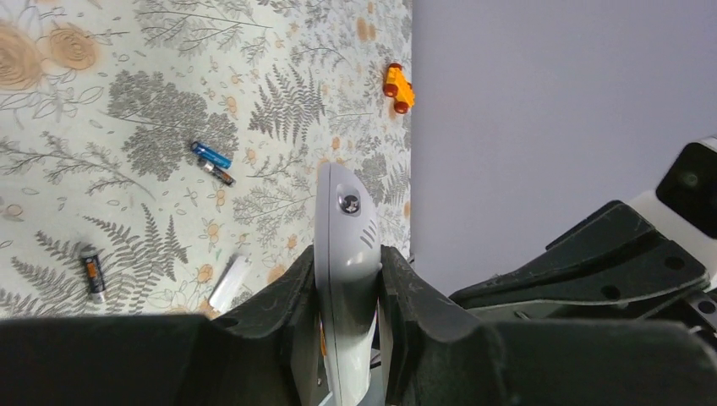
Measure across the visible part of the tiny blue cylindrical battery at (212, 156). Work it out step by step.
Physical size ~ 4.1 cm
Edges: (192, 144), (228, 166)
Size in the image = sqrt((228 - 192)**2 + (166 - 144)**2) = 42 px
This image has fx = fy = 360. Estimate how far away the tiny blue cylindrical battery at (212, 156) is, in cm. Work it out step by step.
Depth = focal length * physical size / size in the image = 360 * 4.1 / 42 = 35.1 cm
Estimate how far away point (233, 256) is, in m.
0.393
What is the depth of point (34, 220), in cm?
23.6
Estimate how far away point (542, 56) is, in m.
0.731
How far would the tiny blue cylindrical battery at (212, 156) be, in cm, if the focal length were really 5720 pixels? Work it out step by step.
Depth = focal length * physical size / size in the image = 5720 * 4.1 / 42 = 558.4 cm
